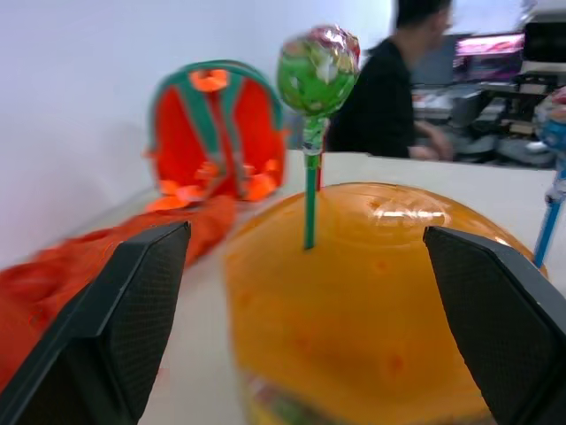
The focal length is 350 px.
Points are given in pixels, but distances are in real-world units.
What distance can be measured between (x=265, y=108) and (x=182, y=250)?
0.505 m

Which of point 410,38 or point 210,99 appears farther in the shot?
point 410,38

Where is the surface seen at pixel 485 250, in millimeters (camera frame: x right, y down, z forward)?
(45, 8, 76)

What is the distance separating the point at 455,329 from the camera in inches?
3.35

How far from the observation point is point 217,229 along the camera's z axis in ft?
1.602

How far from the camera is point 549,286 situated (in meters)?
0.065

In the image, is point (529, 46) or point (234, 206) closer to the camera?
point (529, 46)

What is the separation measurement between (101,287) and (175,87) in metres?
0.458

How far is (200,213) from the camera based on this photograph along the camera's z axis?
488 mm

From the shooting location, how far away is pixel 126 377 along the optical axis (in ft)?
0.207

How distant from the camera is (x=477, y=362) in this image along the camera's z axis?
0.076 m

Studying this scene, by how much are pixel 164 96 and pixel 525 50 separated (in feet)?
1.352

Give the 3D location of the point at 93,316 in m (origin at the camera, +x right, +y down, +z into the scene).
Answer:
(-0.032, 0.017, 0.058)

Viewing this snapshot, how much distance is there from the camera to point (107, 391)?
0.061 m

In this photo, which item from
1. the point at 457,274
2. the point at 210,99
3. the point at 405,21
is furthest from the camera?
the point at 405,21

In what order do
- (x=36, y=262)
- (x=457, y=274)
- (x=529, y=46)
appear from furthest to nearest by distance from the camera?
1. (x=36, y=262)
2. (x=529, y=46)
3. (x=457, y=274)

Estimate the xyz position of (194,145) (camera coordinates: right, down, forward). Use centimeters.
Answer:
(-13.3, -10.2, 52.4)

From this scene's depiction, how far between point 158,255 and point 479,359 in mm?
74

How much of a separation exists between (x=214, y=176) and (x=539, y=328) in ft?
1.708

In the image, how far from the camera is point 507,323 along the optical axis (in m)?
0.066

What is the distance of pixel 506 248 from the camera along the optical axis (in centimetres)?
7.7

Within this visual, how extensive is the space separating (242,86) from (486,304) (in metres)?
0.494

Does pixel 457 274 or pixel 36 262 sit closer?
pixel 457 274
